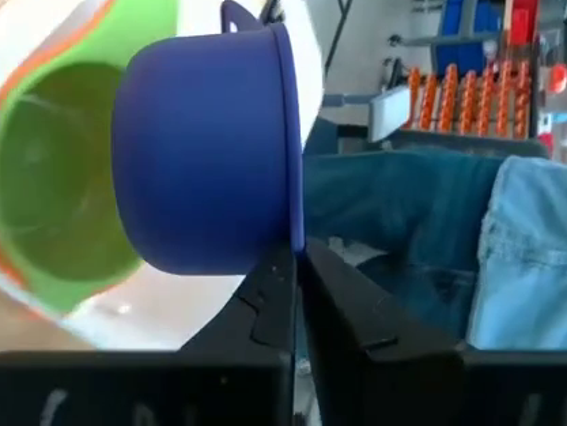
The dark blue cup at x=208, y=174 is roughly 4.8 centimetres across.
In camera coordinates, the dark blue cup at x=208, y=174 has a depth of 10.7 centimetres.
